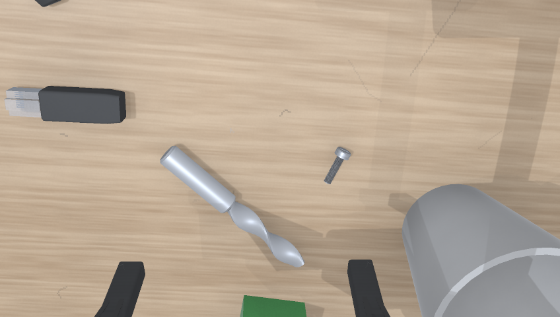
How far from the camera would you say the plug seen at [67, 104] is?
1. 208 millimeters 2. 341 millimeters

1.

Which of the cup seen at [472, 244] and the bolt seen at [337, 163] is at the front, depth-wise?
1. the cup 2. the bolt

1.

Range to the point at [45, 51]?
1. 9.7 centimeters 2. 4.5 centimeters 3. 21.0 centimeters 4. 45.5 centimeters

3.

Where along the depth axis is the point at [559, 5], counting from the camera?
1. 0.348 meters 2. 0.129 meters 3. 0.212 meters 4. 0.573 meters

3.

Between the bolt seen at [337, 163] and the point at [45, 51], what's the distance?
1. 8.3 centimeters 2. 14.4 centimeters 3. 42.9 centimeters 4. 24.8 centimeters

2.

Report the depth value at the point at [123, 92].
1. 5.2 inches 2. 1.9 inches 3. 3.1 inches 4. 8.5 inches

4.

